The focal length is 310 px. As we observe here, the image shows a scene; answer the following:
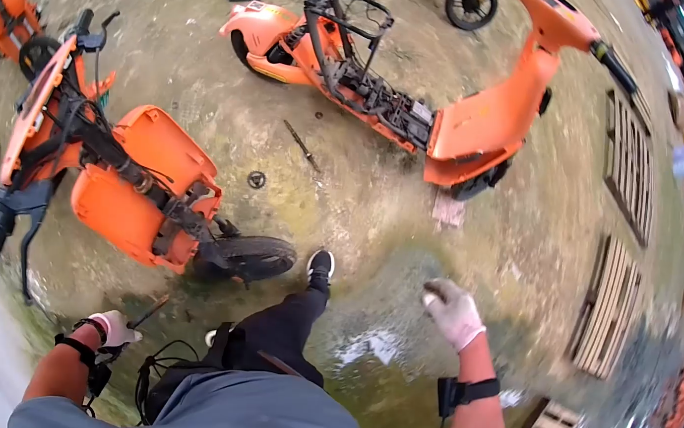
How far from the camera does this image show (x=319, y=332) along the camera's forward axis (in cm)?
130.5

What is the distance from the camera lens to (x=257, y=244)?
94.3 centimetres

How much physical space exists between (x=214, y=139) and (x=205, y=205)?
60.5 centimetres

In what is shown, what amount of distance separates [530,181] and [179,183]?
1.798 m

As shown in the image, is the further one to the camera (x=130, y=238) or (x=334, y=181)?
(x=334, y=181)

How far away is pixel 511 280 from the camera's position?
1.498 m

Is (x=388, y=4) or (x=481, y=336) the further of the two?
(x=388, y=4)

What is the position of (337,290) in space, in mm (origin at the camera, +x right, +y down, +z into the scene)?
(-16, 337, 1322)

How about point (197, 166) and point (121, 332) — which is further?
point (197, 166)

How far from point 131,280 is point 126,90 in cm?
96.7

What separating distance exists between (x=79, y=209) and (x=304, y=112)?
3.594 ft

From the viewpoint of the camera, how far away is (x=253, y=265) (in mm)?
1098

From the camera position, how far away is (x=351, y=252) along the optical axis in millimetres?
1327

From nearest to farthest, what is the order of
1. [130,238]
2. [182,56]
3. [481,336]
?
[481,336]
[130,238]
[182,56]

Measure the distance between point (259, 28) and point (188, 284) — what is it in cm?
109.2

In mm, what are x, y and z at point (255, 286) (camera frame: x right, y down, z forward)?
(-373, 321, 1274)

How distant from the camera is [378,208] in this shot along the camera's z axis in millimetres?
1388

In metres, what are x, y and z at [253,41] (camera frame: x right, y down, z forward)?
(-0.320, -0.657, 0.992)

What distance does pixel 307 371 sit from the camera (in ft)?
1.866

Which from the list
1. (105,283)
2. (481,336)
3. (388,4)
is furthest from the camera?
(388,4)

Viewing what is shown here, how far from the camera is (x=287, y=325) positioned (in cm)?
69.4

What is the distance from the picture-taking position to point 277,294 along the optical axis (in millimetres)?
1252

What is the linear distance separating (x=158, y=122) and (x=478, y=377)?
708mm
